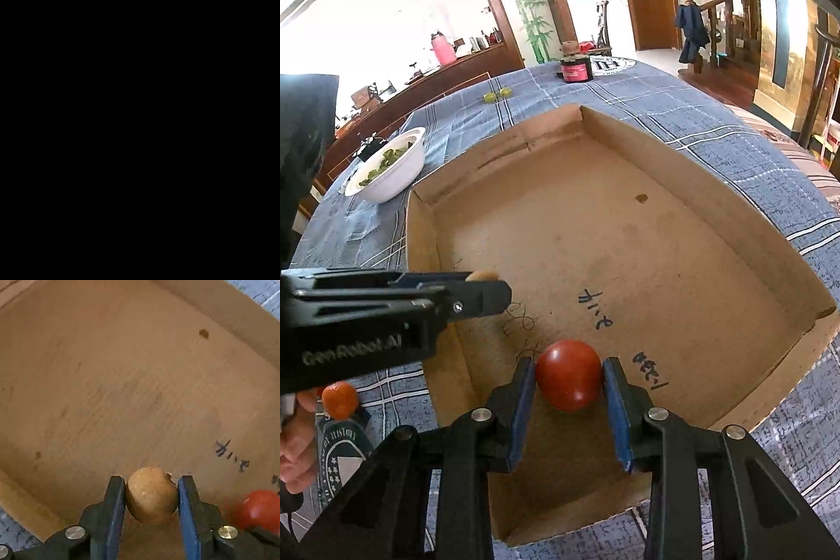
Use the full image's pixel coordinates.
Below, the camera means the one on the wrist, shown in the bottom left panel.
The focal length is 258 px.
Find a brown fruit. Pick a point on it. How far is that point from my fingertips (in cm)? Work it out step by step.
Where the fingertips would meet: pixel (149, 484), depth ~ 13.1 cm
Brown fruit: pixel (152, 495), depth ~ 11.0 cm
Forward = object depth - fingertip depth = 11.0 - 13.1 = -2.1 cm
Right of the fingertips ~ 0.1 cm
Down from the fingertips ~ 0.0 cm
Straight-line distance = sqrt(forward**2 + right**2 + down**2) = sqrt((-2.1)**2 + 0.1**2 + 0.0**2) = 2.1 cm
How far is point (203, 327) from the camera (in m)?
0.203
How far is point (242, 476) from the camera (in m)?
0.159
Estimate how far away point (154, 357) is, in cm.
17.6
